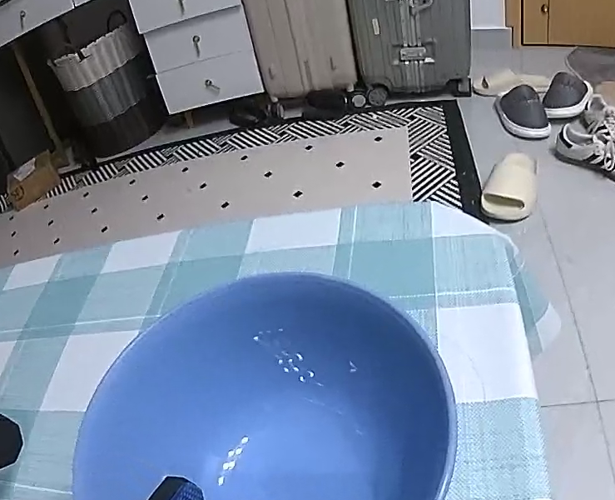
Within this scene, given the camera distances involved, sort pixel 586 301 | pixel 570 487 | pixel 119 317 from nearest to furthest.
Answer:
1. pixel 119 317
2. pixel 570 487
3. pixel 586 301

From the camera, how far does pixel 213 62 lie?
1.769m

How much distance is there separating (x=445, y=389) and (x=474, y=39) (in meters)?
2.227

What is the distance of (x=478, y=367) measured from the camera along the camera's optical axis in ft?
1.033

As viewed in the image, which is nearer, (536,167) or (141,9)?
(536,167)

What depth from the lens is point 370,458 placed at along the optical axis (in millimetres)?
270

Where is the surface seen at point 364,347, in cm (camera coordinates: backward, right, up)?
(-26.6, 3.0, -5.2)

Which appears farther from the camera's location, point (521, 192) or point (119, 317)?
point (521, 192)

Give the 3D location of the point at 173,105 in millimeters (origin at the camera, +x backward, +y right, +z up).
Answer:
(-1901, -536, 572)

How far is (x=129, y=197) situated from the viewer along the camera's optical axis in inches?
67.11

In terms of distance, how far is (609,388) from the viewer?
774 mm

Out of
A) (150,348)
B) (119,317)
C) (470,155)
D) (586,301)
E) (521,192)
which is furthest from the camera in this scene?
(470,155)

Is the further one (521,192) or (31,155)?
(31,155)

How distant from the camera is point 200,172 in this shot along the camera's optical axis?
5.529ft

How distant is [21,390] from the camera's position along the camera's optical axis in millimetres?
410

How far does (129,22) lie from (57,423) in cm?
188.7

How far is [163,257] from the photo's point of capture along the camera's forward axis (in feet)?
1.617

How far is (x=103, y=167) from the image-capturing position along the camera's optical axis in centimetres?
195.5

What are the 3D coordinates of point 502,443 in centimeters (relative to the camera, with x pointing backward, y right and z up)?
(-27.0, 11.4, -11.4)

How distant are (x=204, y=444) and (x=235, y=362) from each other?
54 millimetres

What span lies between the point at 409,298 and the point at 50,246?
159.5 centimetres

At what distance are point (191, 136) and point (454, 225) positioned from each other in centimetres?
165.2

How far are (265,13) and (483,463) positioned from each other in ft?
5.465
